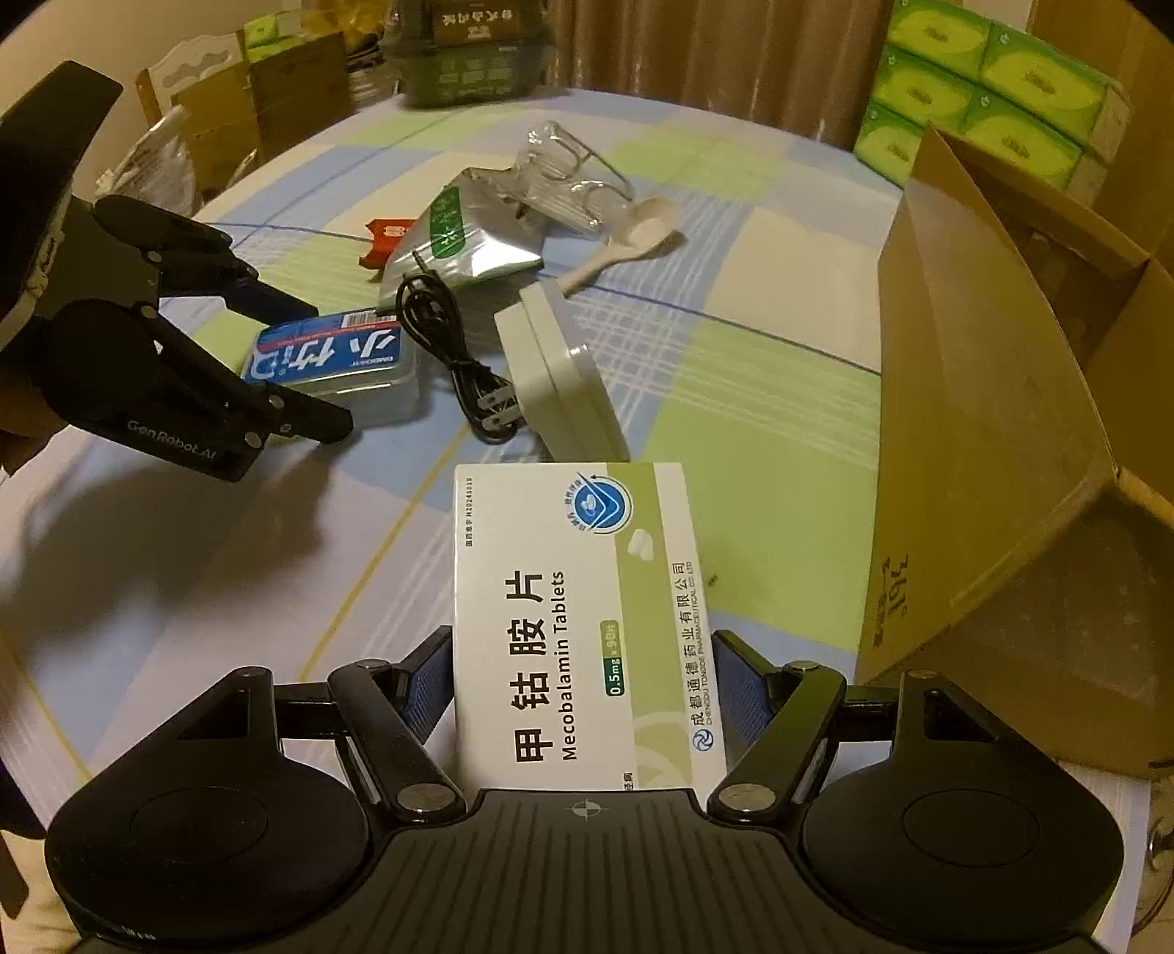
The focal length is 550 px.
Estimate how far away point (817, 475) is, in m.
0.221
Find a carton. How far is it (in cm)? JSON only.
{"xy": [991, 441], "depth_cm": 11.8}
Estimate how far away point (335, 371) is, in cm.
20.4
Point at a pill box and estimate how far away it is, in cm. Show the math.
Pixel: (580, 624)
Endpoints: (454, 632), (708, 629)
Size in pixels = √((708 - 454)² + (632 - 629)²) = 254 px
Actual size ≈ 5.8 cm
Distance from the camera = focal length · actual size / size in pixels = 550 · 5.8 / 254 = 12.6 cm
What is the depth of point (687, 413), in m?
0.237
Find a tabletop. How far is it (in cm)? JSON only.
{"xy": [734, 382], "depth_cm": 25.1}
